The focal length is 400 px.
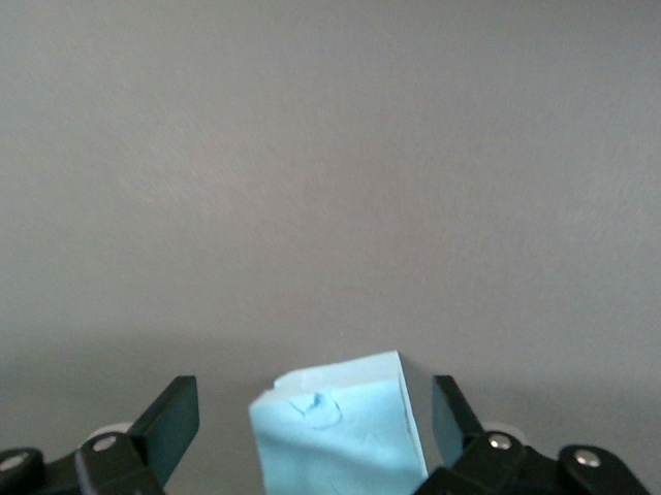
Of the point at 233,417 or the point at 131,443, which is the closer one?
the point at 131,443

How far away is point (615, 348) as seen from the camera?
0.20 m

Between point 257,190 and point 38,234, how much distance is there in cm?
13.5

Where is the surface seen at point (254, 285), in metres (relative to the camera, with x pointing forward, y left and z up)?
(0.219, 0.043, -0.020)

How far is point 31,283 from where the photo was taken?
233mm

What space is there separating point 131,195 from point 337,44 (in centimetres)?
14.6

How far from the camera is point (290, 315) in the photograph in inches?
8.48

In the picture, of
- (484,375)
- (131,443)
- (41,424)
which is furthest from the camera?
(41,424)

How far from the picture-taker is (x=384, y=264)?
21.2 centimetres

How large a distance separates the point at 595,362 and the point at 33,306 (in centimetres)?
30.9

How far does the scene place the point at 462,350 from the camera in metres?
0.20

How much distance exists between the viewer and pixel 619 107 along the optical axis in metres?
0.21

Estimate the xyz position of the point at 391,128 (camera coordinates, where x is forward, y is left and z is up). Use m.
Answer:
(0.217, -0.032, 0.066)

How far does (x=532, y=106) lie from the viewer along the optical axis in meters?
0.21

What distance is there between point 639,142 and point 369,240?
0.15 metres

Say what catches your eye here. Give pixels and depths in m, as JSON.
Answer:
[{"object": "blue block", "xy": [337, 428], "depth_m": 0.165}]

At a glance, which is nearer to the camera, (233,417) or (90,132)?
(233,417)

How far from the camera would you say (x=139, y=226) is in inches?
8.98
